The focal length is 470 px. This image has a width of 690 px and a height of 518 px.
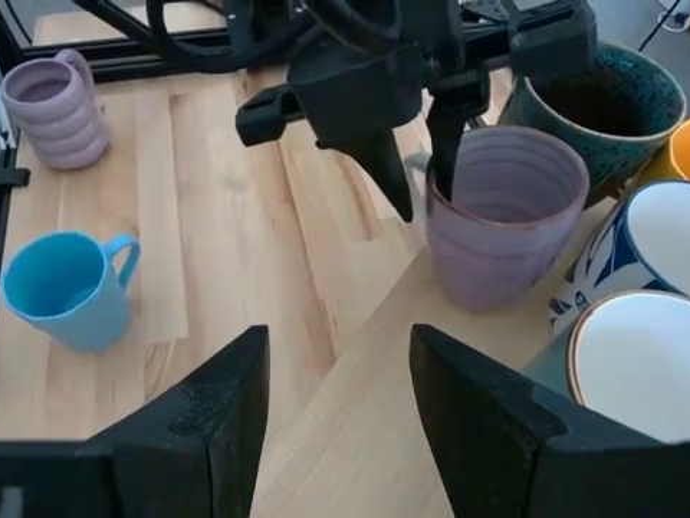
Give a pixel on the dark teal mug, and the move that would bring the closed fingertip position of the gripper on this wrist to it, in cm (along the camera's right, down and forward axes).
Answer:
(600, 101), offset (18.6, -13.5, 25.0)

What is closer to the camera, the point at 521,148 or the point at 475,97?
the point at 475,97

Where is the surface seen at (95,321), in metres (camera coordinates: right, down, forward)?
(-0.223, 0.056, 0.395)

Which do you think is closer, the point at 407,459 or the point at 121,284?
the point at 407,459

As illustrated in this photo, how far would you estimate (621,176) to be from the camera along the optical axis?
325 millimetres

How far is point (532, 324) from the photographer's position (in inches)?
13.64

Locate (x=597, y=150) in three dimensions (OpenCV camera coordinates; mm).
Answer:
(154, -67, 301)

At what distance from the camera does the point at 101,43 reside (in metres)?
0.662

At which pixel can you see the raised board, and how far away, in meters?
[368,386], 0.306 meters

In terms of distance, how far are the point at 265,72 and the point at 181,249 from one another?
0.326 meters

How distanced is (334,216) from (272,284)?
0.117 meters

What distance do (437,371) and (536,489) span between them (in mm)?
30

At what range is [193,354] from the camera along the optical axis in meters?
0.448

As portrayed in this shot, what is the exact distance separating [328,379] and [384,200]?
0.316m

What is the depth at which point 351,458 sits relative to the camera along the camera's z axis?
0.281 meters

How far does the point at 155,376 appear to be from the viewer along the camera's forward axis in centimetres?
43.3

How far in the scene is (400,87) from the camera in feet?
0.679

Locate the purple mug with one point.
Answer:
[505,216]

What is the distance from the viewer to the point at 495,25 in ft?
0.788

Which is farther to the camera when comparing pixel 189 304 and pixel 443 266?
pixel 189 304
